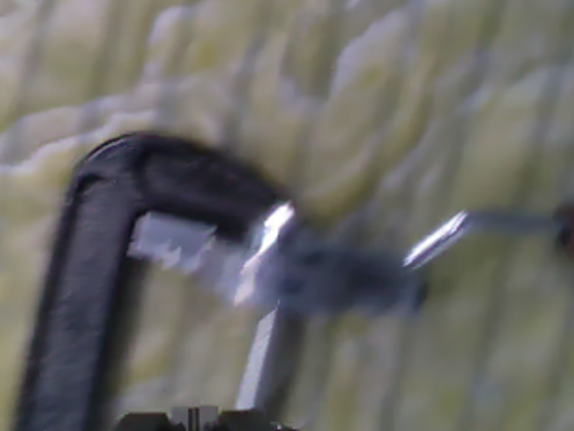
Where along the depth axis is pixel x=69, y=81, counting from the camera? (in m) 0.455 metres
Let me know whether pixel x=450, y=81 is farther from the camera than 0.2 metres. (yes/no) Yes
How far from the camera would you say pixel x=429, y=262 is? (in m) 0.461 metres
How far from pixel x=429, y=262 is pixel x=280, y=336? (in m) 0.089 metres
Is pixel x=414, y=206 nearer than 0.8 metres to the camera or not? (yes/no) Yes
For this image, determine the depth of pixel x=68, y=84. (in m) 0.455 metres
